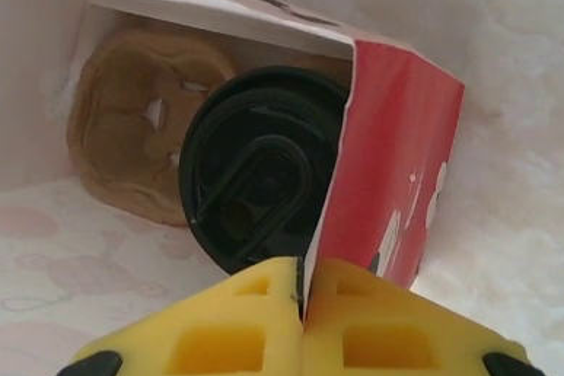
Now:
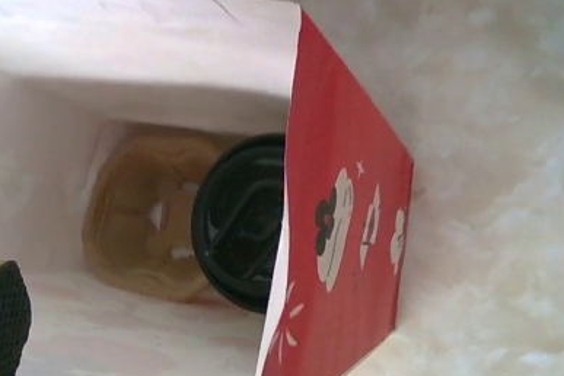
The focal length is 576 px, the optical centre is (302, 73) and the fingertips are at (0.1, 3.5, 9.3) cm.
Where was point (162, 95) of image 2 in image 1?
[158, 3]
